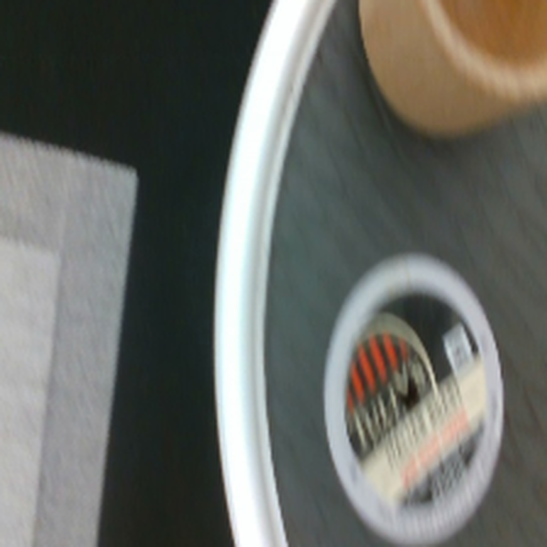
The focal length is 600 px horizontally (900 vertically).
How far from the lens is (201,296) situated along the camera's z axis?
1.281 ft

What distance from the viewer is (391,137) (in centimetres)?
21.5

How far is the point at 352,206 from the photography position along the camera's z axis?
0.705 ft

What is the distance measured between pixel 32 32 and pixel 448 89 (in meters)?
0.317

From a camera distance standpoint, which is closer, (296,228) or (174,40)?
(296,228)

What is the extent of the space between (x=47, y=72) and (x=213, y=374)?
0.169 m

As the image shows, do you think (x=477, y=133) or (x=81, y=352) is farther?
(x=81, y=352)

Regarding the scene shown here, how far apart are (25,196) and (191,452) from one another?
0.154 meters

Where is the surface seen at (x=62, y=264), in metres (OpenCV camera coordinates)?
(-0.142, -0.004, 0.391)

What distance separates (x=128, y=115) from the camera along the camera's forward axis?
0.391 metres

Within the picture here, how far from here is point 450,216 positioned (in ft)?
0.708

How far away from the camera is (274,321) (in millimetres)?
214

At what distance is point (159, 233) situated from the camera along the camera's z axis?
39.1 centimetres

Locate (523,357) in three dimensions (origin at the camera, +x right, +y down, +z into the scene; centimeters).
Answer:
(8.7, 2.0, 21.7)

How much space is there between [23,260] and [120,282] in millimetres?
63

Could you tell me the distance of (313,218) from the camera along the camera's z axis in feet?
0.702

